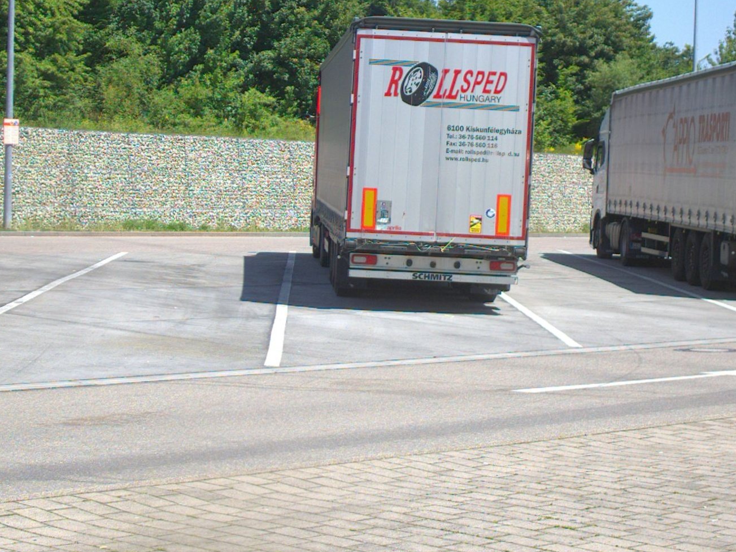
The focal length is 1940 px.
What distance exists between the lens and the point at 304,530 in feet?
27.9

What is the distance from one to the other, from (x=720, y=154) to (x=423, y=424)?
74.3 feet

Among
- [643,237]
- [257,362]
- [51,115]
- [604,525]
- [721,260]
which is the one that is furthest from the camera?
[51,115]

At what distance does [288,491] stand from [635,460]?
2420mm

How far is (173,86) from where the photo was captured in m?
55.5

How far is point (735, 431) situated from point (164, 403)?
15.7ft

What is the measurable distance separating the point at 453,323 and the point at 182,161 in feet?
92.5

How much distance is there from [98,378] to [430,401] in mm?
3483

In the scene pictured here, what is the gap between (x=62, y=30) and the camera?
173ft

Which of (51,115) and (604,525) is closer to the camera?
(604,525)

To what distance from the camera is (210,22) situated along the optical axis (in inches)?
2270

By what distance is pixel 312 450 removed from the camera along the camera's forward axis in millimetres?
11945

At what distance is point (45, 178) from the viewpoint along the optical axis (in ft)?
161

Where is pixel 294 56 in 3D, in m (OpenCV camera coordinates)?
(-2.29, -6.75, 59.88)

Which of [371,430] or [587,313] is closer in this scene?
[371,430]

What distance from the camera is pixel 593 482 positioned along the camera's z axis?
10.1 m

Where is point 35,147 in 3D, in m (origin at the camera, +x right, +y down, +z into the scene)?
(-8.45, -3.25, 48.95)

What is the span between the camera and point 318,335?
22435 millimetres

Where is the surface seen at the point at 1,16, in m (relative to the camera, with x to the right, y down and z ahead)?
(-9.66, -6.79, 50.76)

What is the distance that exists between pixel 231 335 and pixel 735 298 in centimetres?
1316

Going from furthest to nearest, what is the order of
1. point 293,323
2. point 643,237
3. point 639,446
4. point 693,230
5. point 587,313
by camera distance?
point 643,237 → point 693,230 → point 587,313 → point 293,323 → point 639,446

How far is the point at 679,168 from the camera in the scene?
39.3 meters

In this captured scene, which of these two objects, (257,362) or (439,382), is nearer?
(439,382)
